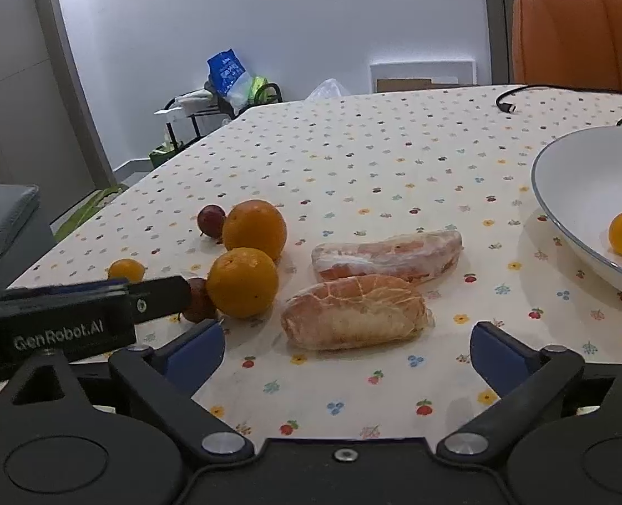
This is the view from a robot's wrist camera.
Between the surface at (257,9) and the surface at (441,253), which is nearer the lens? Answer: Closer: the surface at (441,253)
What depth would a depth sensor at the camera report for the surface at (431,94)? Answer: It's 49.9 cm away.
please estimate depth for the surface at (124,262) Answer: The camera is 26.8 cm from the surface at (124,262).
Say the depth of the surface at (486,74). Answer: Its depth is about 146.5 cm.
